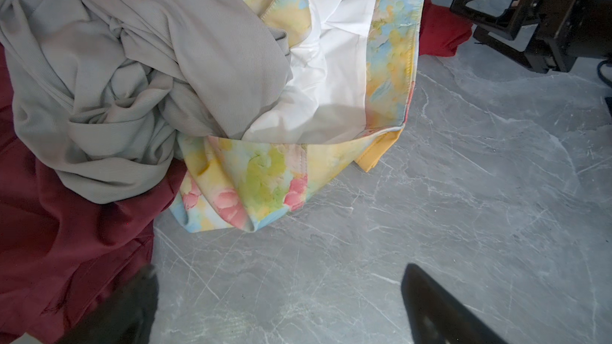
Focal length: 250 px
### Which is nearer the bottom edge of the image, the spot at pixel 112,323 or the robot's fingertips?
The spot at pixel 112,323.

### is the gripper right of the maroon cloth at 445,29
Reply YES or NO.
NO.

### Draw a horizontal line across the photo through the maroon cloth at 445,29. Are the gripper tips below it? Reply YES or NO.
YES.

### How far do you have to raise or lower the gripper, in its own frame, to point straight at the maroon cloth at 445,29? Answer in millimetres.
up 58

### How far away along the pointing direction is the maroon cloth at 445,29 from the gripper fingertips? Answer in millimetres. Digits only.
292

